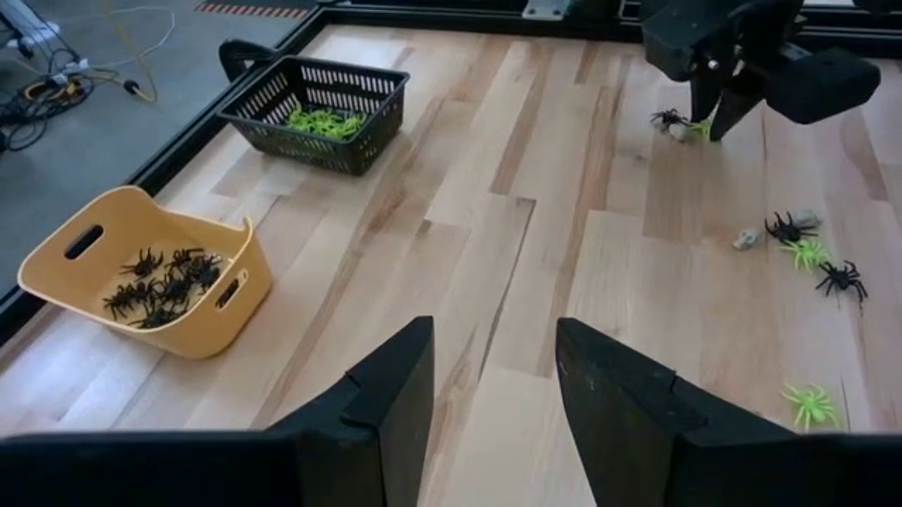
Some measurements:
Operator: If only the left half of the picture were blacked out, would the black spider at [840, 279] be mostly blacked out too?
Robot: no
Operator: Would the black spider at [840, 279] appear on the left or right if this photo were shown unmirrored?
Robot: right
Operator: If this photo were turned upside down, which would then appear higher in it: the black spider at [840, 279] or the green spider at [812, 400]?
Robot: the green spider
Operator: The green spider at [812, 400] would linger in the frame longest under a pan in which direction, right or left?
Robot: right
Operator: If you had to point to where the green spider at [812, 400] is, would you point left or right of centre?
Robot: right
